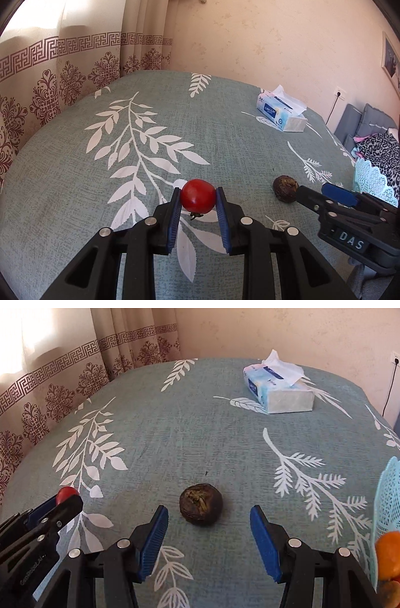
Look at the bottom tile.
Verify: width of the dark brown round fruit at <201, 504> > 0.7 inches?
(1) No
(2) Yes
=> 2
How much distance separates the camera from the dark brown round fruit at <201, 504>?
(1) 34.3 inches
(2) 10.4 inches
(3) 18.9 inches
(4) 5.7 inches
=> 4
